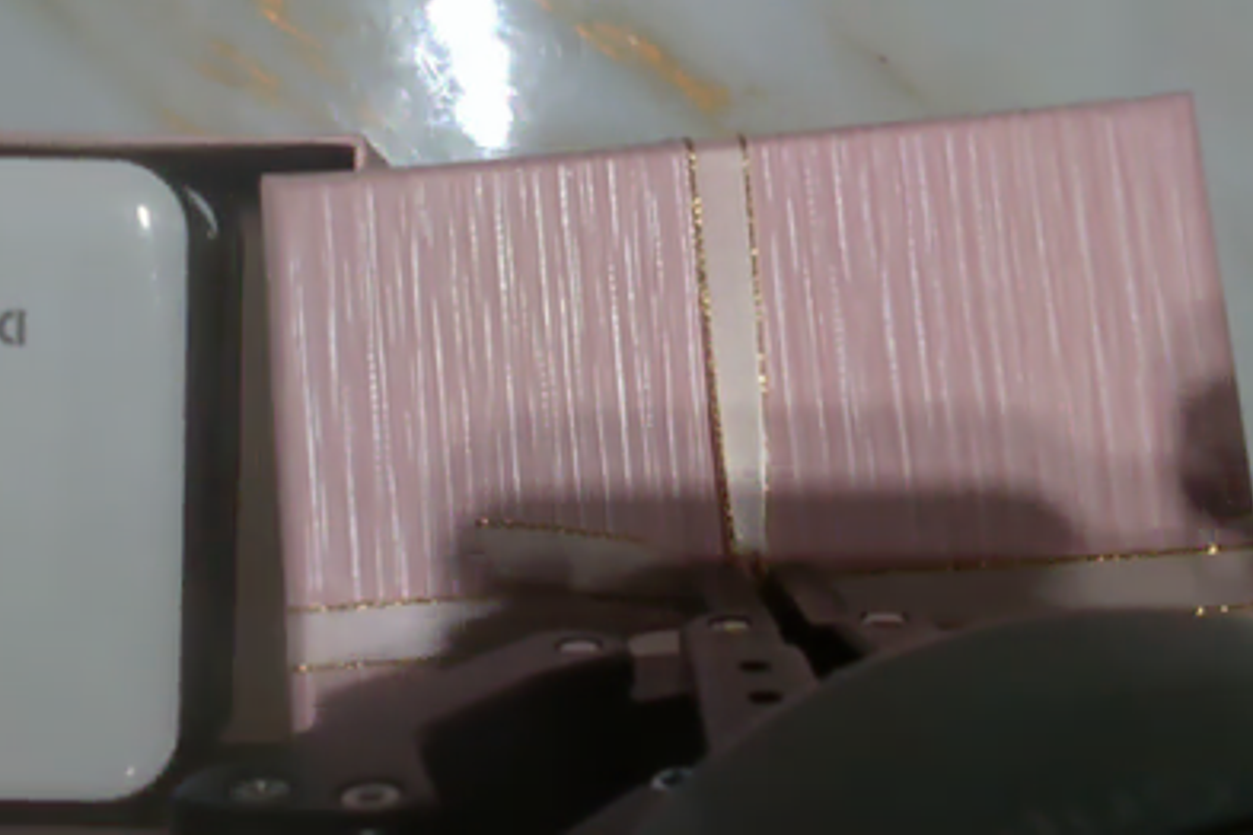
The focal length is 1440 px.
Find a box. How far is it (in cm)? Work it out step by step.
Position in the image: (840, 352)
Endpoints: (280, 450), (1226, 339)
Span in pixels = √((1226 − 280)² + (450 − 339)²) = 952 px
True span ≈ 11.2 cm
Depth = focal length × true span / span in pixels = 1440 × 11.2 / 952 = 16.9 cm
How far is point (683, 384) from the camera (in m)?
0.172
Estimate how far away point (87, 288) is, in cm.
28.3
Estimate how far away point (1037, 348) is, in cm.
17.0
